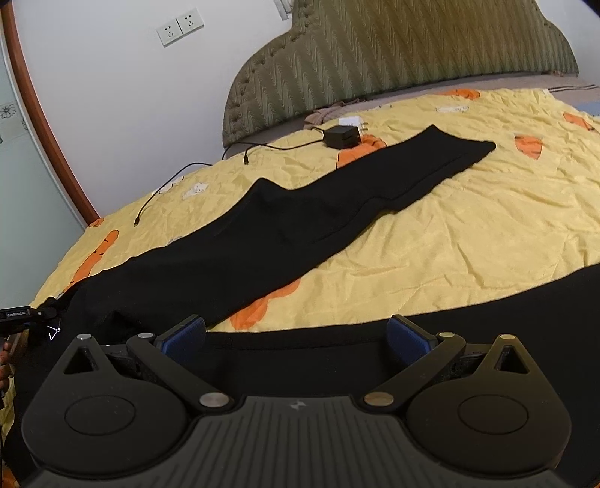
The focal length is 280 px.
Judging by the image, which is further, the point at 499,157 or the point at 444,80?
the point at 444,80

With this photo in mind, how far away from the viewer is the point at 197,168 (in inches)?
38.83

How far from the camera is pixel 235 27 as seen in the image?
0.745m

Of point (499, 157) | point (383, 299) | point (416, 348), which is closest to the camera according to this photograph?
point (416, 348)

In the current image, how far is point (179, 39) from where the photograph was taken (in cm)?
72.9

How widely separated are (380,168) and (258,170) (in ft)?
0.798

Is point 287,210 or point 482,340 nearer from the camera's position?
point 482,340

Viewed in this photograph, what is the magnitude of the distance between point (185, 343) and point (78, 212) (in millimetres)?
1323

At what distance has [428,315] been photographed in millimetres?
175

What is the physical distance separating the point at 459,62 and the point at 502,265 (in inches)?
44.73

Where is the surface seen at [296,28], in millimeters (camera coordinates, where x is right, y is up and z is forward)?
(-15, 790, 748)

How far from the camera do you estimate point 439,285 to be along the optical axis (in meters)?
0.193

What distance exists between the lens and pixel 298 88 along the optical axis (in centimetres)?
88.6

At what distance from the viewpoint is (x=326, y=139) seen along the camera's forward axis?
500 millimetres

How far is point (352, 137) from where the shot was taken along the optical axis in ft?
1.505

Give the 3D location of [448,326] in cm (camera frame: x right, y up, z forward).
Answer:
(9.6, -4.7, 16.1)

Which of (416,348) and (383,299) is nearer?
(416,348)

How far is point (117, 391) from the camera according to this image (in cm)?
5.1

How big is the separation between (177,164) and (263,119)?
36.7 cm

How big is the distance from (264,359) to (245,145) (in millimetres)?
875

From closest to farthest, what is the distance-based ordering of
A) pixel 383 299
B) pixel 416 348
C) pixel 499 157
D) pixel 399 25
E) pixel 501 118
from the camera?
pixel 416 348 < pixel 383 299 < pixel 499 157 < pixel 501 118 < pixel 399 25

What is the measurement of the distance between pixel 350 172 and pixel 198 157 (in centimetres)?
80.2

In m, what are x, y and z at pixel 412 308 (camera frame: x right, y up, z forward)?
(0.079, -0.038, 0.188)
